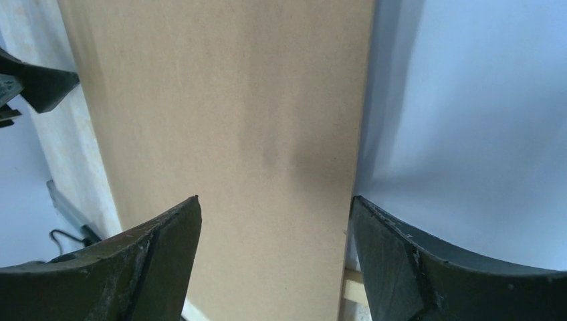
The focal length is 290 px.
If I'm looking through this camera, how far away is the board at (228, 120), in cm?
Estimated at 21.1 cm.
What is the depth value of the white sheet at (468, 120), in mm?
That's 117 mm.
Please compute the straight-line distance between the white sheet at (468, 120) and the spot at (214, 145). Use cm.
17.2 cm
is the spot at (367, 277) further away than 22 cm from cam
no
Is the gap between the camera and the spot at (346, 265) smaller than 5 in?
no
